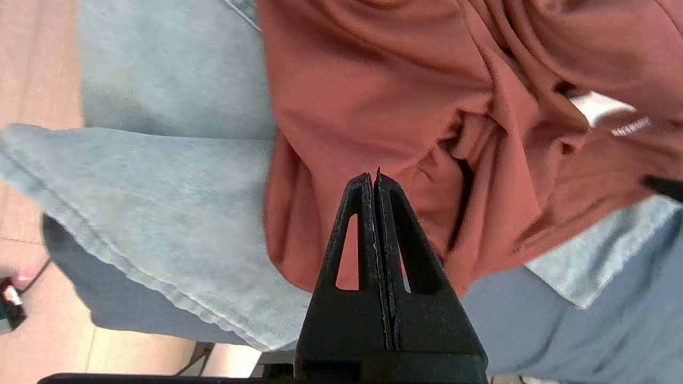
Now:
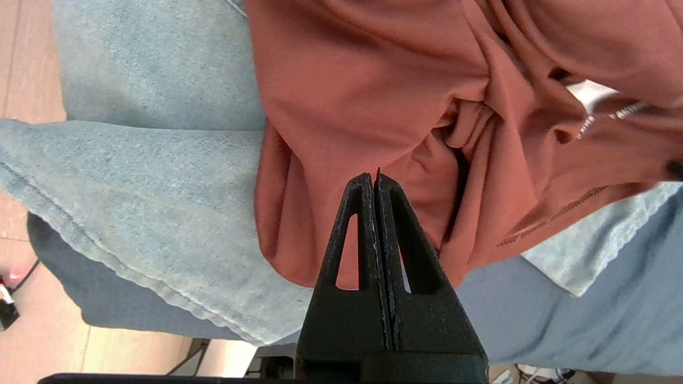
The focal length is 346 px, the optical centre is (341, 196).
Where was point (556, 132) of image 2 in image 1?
[560, 145]
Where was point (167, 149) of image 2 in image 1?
[180, 156]
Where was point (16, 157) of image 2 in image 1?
[36, 162]
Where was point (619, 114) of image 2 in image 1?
[622, 127]
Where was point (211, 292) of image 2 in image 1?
[218, 296]
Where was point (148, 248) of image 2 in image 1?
[159, 252]
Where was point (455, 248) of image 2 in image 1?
[459, 257]
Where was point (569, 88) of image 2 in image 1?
[573, 102]
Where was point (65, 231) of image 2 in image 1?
[79, 234]
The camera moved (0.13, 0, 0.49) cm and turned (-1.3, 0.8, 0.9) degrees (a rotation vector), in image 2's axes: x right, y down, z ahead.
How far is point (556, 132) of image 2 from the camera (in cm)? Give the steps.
In image 1: (560, 145)
Lens distortion: small
Without the rotation = (560, 145) rotated by (1.3, -0.8, -0.9) degrees = (553, 134)
Shift in x = 553 - 556 = -3 px, too small to triangulate
Estimated depth: about 25.5 cm
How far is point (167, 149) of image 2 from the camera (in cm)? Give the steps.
In image 1: (180, 156)
Lens distortion: small
Without the rotation = (180, 156) rotated by (1.3, -0.8, -0.9) degrees = (173, 150)
Shift in x = 173 - 167 = 6 px, too small to triangulate
Estimated depth: about 18.9 cm
